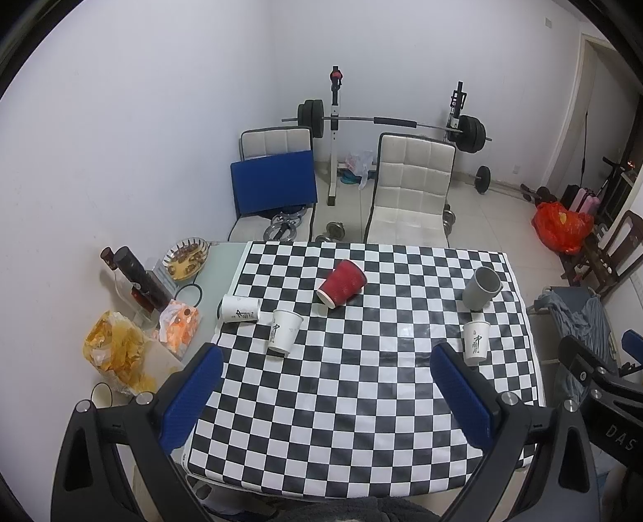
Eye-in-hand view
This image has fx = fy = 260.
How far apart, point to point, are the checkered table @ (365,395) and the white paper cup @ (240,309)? 354 mm.
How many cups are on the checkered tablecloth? There are five cups on the checkered tablecloth.
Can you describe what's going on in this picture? Robot arms or grippers reach toward a table with a black and white checkered cloth and several cups on it, with white chairs and a barbell on a rack behind it.
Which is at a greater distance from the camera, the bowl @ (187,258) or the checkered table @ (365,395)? The bowl.
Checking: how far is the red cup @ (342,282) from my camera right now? 616 mm.
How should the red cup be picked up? Grip its sides gently, without squeezing.
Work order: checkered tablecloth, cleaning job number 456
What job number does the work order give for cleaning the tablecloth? Job number 456
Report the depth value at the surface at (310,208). 1391 mm.
